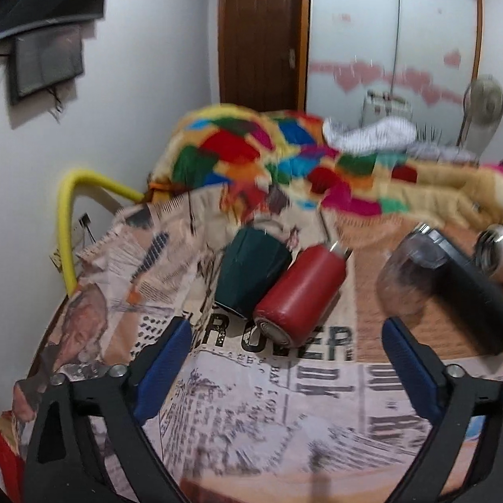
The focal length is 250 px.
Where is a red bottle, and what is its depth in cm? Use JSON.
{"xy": [287, 314], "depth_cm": 21.9}
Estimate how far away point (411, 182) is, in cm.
66.6
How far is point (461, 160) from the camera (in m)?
0.638
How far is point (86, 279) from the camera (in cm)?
37.6
